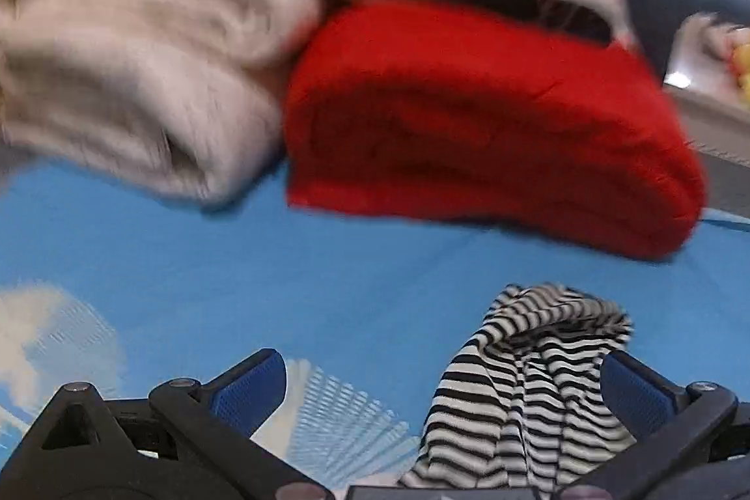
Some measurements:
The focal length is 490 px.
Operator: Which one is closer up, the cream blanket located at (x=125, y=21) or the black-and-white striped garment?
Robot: the black-and-white striped garment
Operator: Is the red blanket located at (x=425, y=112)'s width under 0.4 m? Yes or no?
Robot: yes
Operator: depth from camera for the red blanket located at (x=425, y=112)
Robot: 0.526 m
